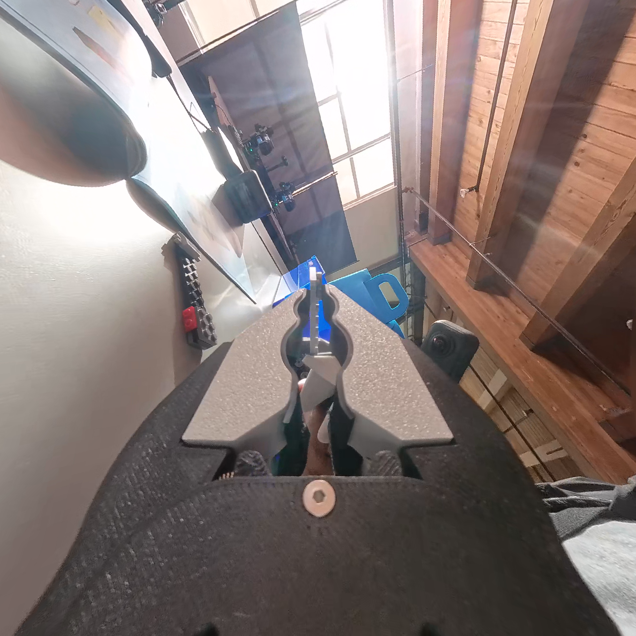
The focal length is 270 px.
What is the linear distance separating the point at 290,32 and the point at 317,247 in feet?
8.76

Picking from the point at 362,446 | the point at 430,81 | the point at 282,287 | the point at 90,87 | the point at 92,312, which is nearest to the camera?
the point at 362,446

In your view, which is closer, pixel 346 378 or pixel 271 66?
pixel 346 378

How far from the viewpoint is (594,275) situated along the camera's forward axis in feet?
8.02

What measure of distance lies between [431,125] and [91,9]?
479.5cm

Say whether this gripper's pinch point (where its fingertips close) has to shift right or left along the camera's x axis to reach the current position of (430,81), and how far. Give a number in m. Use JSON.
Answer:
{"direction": "right", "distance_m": 1.457}

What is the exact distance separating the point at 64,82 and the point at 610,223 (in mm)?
3147

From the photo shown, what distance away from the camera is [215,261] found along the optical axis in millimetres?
265

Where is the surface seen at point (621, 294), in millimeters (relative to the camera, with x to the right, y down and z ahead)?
(2860, -223, 2516)

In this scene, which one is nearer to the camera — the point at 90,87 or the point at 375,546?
the point at 375,546

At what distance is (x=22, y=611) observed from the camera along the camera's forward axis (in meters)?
0.06

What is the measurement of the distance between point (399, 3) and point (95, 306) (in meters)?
4.60

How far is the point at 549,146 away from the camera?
2573 mm

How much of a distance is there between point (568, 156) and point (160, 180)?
3564 millimetres

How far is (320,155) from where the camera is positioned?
3.71 m

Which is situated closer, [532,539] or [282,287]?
[532,539]

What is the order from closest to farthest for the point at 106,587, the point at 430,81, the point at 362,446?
1. the point at 106,587
2. the point at 362,446
3. the point at 430,81

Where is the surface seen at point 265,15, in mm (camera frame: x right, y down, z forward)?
(-508, -2904, 2564)

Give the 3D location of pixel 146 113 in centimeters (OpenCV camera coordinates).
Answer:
(-11.9, -14.3, 18.6)

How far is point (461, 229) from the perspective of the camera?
4.48 m

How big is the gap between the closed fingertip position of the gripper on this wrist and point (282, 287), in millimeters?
456

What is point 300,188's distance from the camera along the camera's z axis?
400.8 cm

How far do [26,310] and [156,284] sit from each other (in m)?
0.07

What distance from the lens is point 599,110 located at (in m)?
2.09

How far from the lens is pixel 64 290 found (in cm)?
10.2

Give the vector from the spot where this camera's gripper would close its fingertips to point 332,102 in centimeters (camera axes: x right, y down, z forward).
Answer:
(19.1, -283.7, 338.0)

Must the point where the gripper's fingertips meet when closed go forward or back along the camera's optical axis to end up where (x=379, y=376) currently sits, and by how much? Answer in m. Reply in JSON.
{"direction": "back", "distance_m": 0.071}
